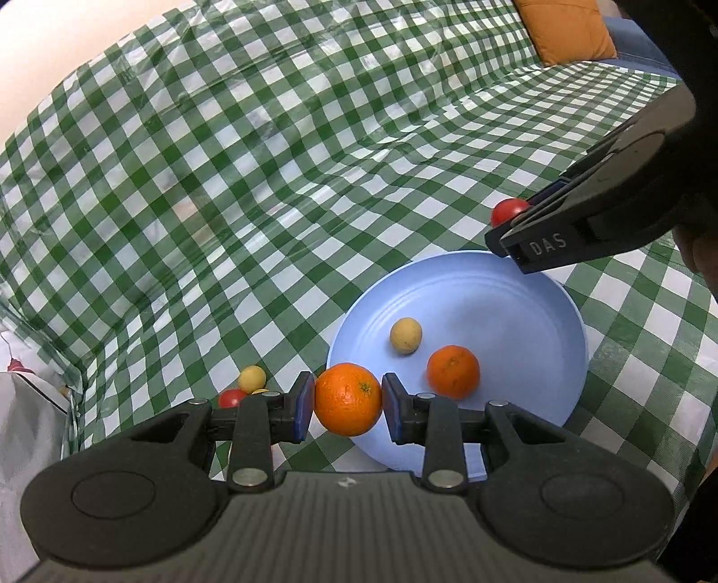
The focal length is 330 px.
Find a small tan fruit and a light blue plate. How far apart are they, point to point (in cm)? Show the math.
Small tan fruit: at (406, 335), depth ≈ 26.4 cm
Light blue plate: at (515, 314), depth ≈ 25.7 cm
Gap across the image ≈ 9.6 cm
Depth gap = 26.4 - 25.7 = 0.7 cm
Straight-line distance = sqrt(gap across the image^2 + depth gap^2) = sqrt(9.6^2 + 0.7^2) = 9.6 cm
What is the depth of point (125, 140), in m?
0.396
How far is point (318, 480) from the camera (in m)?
0.060
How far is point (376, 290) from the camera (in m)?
0.309
